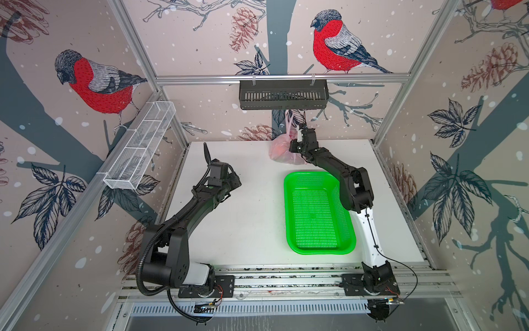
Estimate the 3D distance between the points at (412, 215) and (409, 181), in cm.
16.5
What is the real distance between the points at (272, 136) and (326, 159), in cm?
55.9
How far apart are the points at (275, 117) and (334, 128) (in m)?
0.384
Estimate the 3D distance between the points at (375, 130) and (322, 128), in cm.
33.4
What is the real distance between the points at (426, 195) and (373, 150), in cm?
41.6
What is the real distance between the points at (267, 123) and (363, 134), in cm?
60.2
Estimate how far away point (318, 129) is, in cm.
124.6
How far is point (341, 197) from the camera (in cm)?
69.1
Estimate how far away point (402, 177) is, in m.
1.042
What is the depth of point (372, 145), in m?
1.268
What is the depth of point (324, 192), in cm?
101.3
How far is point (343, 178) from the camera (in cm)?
64.6
